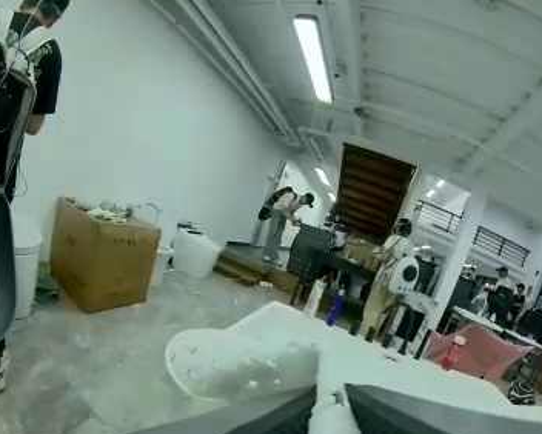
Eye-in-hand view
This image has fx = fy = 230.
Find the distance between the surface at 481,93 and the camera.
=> About 5.3ft.
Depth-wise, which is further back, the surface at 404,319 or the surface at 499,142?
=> The surface at 404,319.
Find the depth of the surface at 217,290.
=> About 9.1ft.
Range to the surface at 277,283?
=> About 11.9ft.
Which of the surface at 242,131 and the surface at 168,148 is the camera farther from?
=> The surface at 242,131.
